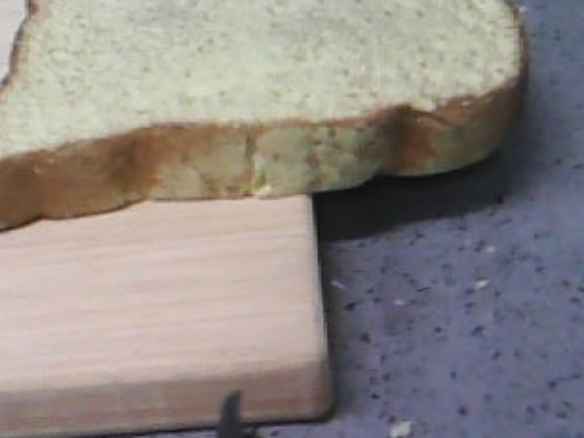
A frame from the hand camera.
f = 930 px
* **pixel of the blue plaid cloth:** Not in view
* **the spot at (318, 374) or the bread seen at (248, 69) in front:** The spot at (318, 374)
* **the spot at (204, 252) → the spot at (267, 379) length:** 4 cm
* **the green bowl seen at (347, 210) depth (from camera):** Not in view
